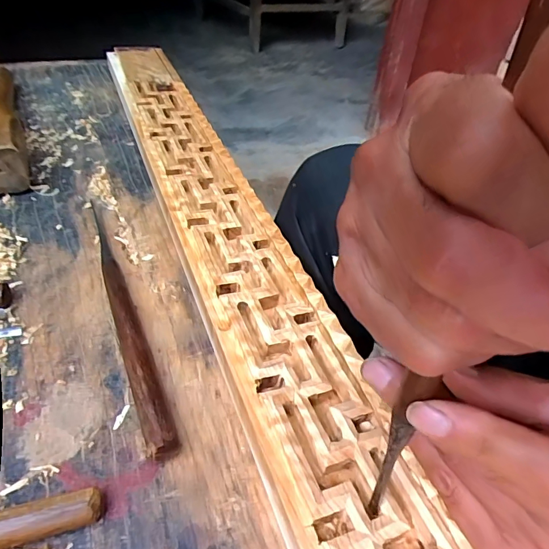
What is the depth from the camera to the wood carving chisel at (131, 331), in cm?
31.4
